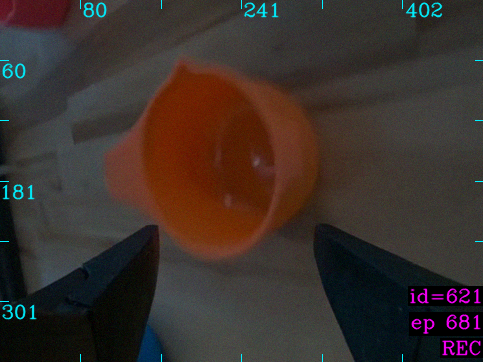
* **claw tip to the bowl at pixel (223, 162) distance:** 81 millimetres
